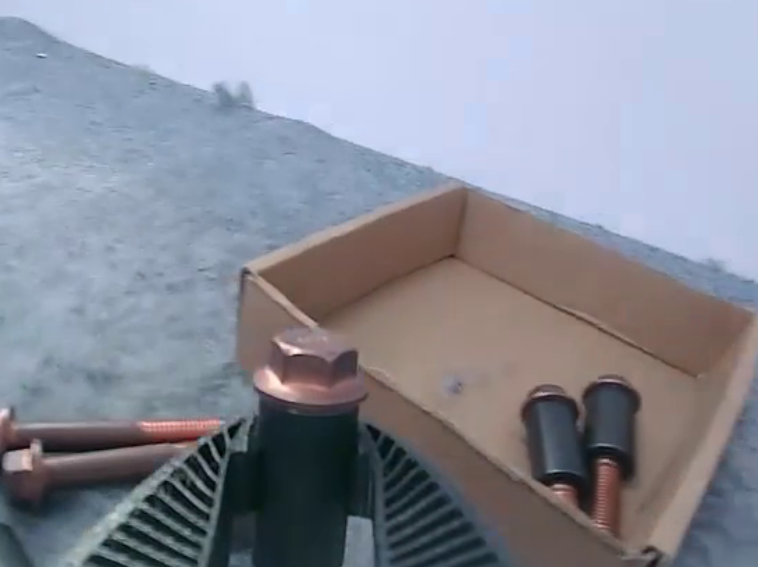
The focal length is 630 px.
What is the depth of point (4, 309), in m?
0.25
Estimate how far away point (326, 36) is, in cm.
46.5
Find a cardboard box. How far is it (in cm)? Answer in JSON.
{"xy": [452, 288], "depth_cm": 31.5}
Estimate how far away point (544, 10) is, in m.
0.39
